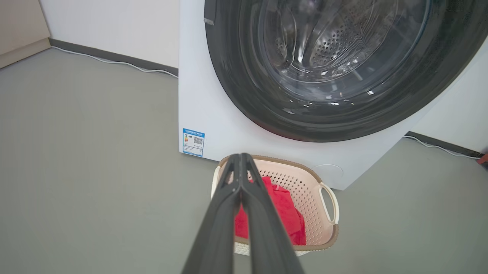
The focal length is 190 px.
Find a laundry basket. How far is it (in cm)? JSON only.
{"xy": [290, 175], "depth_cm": 59.4}
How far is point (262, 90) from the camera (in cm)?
46.7
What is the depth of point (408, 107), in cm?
41.6
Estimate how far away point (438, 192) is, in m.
0.90
